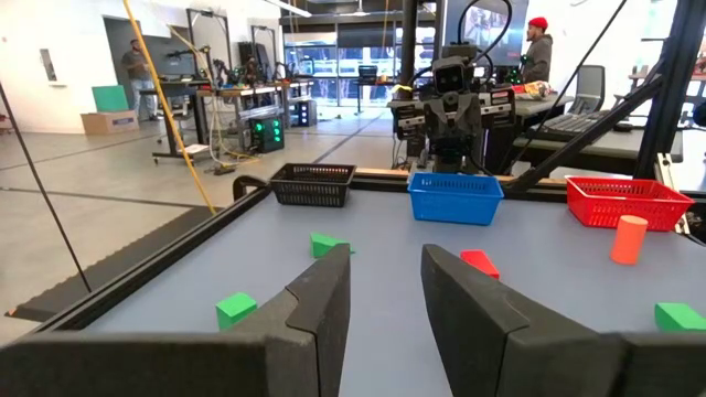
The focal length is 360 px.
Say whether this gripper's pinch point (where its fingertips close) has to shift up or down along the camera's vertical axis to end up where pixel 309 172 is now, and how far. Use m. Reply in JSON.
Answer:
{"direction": "up", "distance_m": 0.082}

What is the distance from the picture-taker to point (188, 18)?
5.121 metres

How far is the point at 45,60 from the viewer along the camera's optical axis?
217.25 inches

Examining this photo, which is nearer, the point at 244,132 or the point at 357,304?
the point at 357,304

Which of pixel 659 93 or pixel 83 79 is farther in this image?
pixel 83 79

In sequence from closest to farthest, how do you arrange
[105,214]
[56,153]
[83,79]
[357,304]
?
1. [357,304]
2. [105,214]
3. [56,153]
4. [83,79]

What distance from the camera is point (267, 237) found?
1.843 feet

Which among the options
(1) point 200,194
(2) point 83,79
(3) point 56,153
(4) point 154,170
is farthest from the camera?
(2) point 83,79

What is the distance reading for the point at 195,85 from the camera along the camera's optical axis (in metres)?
4.460

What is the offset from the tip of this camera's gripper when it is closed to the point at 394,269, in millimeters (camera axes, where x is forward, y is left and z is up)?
(359, -40, -69)

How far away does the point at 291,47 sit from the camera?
5369mm

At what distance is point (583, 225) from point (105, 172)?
484.7 cm

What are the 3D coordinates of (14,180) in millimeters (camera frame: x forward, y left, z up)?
(3830, 3693, 236)

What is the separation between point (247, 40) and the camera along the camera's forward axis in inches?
211.02

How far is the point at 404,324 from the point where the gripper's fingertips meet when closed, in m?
0.281

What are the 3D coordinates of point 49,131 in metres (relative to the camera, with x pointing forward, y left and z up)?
(5.912, 5.134, 1.178)

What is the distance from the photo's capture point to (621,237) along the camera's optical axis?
0.476 metres

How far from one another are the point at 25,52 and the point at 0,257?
4.971 metres

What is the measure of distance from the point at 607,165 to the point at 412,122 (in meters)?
0.579

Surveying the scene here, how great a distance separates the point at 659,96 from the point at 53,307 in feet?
8.059

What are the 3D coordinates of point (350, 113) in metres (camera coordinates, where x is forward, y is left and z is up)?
(5.848, 0.092, 1.457)

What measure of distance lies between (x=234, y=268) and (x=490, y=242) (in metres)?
0.372

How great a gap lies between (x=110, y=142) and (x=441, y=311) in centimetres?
674.8

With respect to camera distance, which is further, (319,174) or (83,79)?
(83,79)

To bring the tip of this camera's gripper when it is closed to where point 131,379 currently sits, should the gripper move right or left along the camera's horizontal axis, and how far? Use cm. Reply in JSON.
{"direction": "left", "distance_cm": 3.3}

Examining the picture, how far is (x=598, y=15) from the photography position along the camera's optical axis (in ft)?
15.259

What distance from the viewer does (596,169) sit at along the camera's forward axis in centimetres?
86.7
